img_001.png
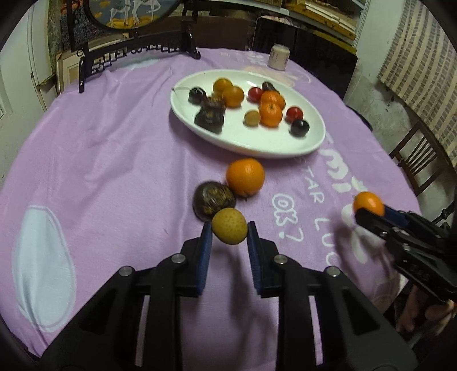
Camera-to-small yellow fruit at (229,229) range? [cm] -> 10.8
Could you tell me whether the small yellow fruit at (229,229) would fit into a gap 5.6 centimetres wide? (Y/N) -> Y.
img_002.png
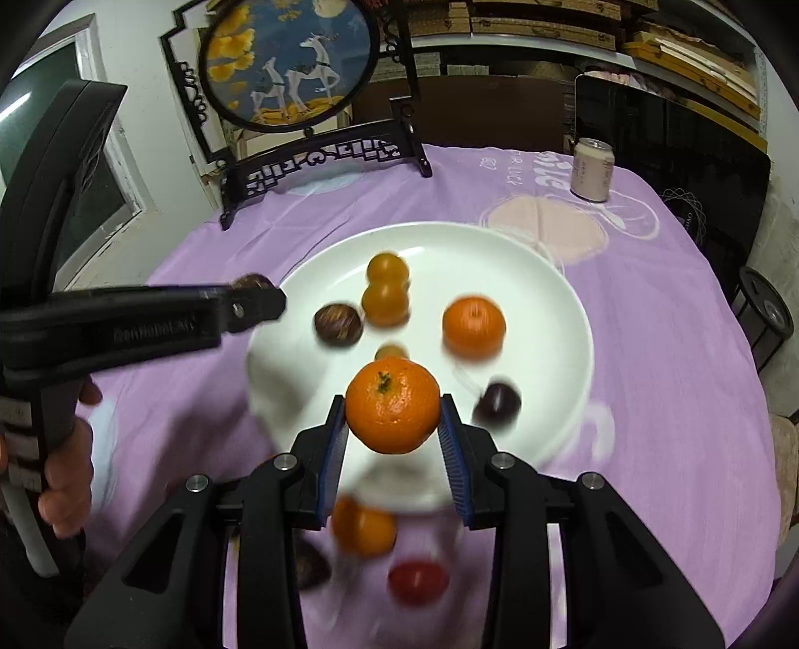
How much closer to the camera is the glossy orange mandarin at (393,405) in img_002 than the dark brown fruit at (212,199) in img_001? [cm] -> 5.0
